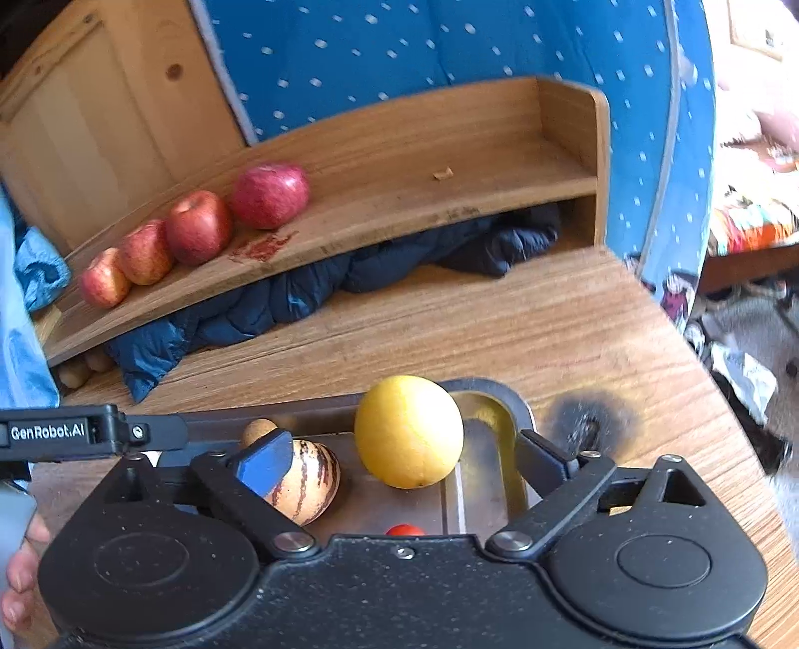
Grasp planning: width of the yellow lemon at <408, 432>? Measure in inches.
2.2 in

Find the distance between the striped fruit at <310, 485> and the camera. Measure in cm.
17.7 cm

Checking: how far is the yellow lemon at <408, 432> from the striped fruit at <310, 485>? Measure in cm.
5.9 cm

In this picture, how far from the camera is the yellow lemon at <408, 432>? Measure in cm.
16.8 cm

